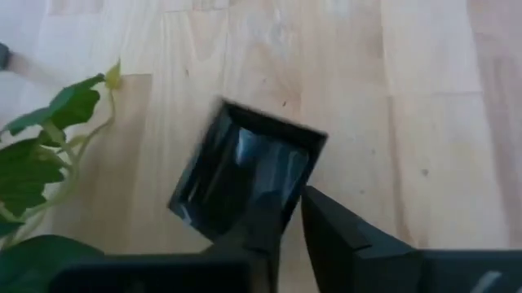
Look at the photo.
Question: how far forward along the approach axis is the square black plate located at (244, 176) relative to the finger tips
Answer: 29 mm.

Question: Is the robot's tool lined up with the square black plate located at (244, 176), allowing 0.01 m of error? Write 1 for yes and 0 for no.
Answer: 0

